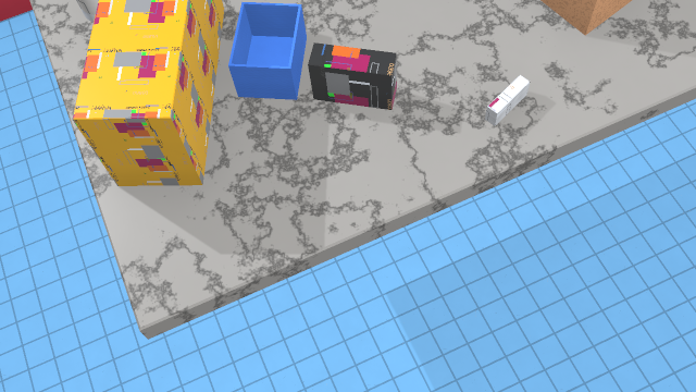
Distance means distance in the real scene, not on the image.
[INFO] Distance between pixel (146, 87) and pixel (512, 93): 13.6 inches
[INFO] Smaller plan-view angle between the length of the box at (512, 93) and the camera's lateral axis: 46°
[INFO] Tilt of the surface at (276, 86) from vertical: 0°
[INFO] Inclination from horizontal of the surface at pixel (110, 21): 0°
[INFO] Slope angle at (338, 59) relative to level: 0°
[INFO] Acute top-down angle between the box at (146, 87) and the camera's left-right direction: 89°
